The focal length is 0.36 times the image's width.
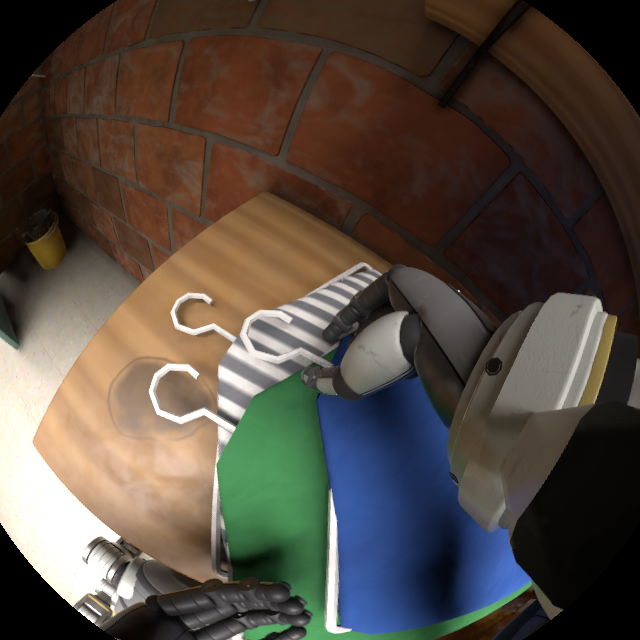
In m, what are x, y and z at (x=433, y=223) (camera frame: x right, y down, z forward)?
(0.177, -0.150, 0.304)

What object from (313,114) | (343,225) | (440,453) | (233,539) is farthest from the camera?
(343,225)

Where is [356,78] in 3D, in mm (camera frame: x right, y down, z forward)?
(49, -322, 179)

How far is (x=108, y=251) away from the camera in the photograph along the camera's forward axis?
34.03 inches

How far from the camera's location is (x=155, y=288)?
20.1 centimetres

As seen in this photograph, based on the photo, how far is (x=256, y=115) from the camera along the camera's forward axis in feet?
0.844

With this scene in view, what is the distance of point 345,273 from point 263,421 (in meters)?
0.211

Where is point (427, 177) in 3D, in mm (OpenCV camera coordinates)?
(153, -203, 256)

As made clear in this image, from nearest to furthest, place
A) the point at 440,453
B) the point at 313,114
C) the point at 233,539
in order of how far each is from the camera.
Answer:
1. the point at 233,539
2. the point at 440,453
3. the point at 313,114

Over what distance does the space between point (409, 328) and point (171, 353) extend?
0.202 meters

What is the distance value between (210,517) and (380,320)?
202mm

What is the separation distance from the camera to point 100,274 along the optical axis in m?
0.846

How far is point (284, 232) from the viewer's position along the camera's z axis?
1.040ft

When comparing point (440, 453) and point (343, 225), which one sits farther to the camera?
point (343, 225)

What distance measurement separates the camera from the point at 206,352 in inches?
7.69

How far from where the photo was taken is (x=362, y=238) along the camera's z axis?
1.234ft

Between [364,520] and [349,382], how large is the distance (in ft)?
0.326

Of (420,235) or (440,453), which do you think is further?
(420,235)

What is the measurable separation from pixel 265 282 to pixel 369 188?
0.215 meters

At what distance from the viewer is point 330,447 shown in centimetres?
13.1

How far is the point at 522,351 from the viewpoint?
2.9 centimetres

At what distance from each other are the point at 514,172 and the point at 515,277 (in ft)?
0.601

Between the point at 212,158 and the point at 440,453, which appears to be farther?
the point at 212,158
